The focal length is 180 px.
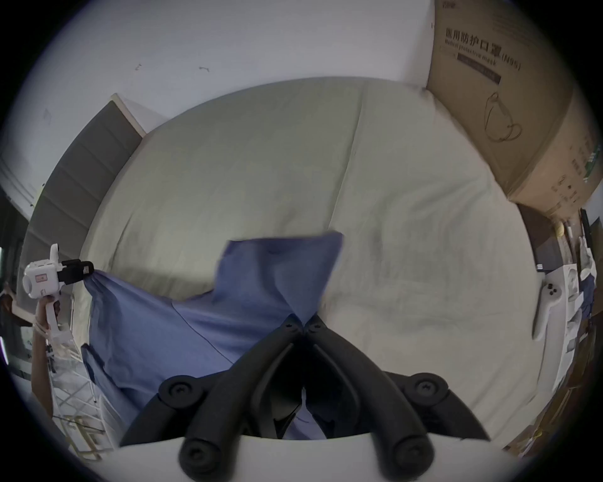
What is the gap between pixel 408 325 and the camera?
0.551 feet

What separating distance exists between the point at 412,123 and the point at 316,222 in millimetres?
354

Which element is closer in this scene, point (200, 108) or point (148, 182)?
point (148, 182)

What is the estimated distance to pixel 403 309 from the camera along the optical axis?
0.18 metres

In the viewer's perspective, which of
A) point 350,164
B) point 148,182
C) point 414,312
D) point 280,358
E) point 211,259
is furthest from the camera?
point 148,182

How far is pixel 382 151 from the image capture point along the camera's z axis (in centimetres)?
27.4

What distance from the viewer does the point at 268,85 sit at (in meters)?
0.51

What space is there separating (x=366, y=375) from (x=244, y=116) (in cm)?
56.2

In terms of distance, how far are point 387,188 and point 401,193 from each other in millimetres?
23

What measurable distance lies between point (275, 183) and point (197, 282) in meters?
0.19

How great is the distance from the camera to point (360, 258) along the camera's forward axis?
0.21 metres

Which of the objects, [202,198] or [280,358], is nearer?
[280,358]

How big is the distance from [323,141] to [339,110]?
0.14 metres

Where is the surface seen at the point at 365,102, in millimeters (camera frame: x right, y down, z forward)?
(171, -371, 360)

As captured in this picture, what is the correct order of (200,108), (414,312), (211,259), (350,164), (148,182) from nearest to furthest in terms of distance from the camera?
(414,312) < (211,259) < (350,164) < (148,182) < (200,108)

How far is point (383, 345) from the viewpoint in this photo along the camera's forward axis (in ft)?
0.54

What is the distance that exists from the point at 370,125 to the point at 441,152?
16.3 centimetres

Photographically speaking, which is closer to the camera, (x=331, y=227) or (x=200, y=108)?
(x=331, y=227)

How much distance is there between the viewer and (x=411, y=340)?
16.1 cm

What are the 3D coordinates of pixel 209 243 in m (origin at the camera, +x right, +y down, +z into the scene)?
(-0.139, 0.004, 0.249)

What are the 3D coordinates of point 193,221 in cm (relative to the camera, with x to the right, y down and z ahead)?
(-18.7, -3.5, 27.3)

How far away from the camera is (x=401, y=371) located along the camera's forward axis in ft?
0.49

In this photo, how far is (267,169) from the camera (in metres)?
0.29
